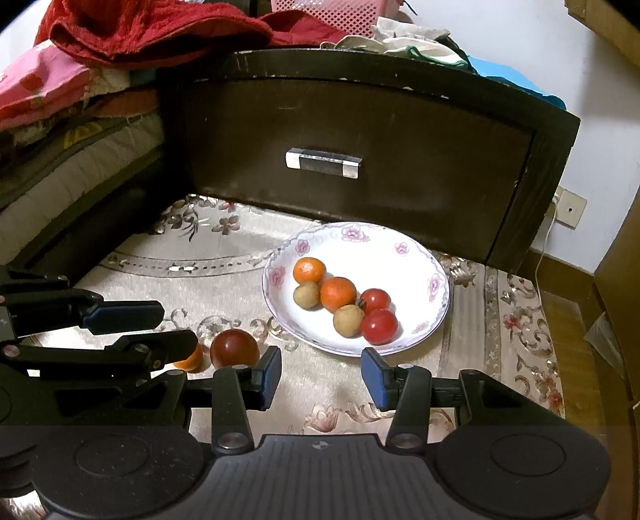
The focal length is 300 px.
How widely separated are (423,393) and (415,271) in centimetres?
24.8

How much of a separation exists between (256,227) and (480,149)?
294 millimetres

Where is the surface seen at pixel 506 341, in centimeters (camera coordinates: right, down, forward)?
(19.3, 6.2, 26.4)

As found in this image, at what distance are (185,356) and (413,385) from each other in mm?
125

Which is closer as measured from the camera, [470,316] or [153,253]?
[470,316]

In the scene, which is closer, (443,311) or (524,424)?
(524,424)

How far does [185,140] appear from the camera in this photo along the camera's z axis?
1.260 feet

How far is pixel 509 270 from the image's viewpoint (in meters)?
0.333

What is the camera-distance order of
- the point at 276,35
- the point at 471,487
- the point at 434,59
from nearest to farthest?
1. the point at 471,487
2. the point at 434,59
3. the point at 276,35

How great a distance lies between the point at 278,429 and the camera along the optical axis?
20.8 centimetres

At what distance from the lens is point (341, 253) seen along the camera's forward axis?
342 mm

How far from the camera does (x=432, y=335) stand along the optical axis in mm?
273

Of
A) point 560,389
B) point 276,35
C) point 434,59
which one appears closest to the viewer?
point 560,389

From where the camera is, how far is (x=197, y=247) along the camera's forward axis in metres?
0.363

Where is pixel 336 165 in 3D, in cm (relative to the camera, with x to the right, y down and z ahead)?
(1.6, -13.2, 31.9)

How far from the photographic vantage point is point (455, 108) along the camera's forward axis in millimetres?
240

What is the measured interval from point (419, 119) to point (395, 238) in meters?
0.139

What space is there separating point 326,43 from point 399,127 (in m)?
0.166

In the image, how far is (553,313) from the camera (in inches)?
25.59

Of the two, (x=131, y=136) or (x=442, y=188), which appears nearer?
(x=442, y=188)

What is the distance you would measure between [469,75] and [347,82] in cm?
12.9

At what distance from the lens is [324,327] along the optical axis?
0.272 meters

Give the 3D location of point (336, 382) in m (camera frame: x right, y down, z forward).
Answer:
(0.012, 0.085, 0.240)
